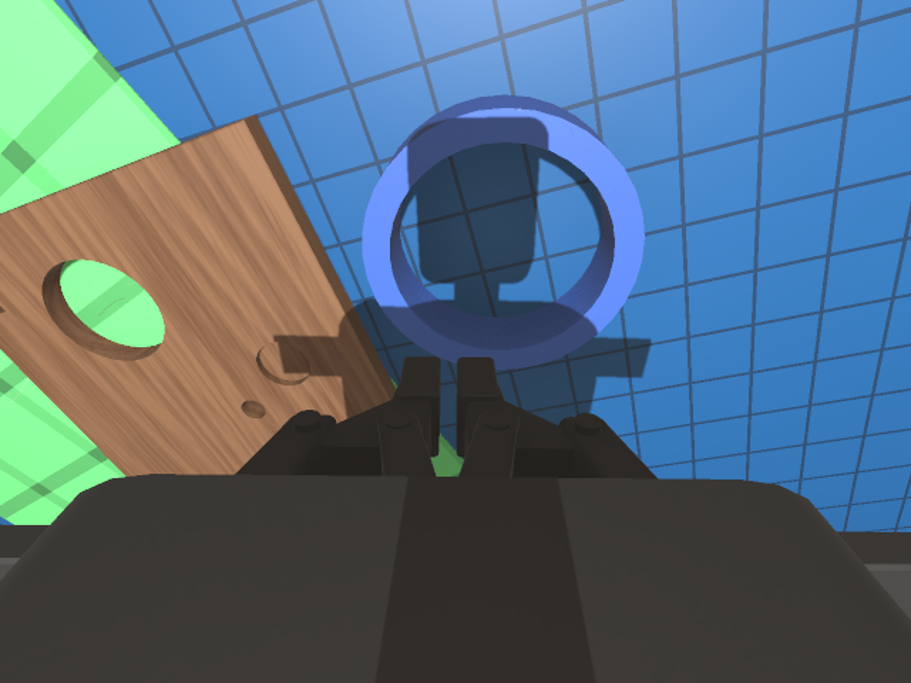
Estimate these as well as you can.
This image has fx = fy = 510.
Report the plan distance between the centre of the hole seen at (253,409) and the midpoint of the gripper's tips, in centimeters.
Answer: 13 cm
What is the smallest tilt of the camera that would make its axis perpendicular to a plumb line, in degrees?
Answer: 56°
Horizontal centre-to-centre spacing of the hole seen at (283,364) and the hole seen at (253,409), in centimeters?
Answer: 3 cm
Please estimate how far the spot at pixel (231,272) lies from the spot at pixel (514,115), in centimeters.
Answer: 12 cm
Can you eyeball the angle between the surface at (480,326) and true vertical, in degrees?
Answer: 0°
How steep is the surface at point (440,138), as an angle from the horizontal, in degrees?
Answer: 0°
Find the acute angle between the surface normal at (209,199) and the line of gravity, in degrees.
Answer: 0°
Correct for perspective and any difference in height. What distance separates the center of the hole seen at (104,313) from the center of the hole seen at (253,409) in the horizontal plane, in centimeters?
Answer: 7 cm
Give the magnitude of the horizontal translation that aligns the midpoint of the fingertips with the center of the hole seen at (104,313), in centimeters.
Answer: 15 cm
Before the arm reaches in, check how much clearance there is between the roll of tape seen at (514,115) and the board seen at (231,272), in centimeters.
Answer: 2 cm
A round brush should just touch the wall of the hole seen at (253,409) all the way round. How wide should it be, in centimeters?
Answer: 1 cm
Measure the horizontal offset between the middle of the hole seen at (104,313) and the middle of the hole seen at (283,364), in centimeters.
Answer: 7 cm
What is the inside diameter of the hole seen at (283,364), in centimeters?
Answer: 2 cm
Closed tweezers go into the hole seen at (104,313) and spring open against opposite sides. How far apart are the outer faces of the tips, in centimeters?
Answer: 5 cm
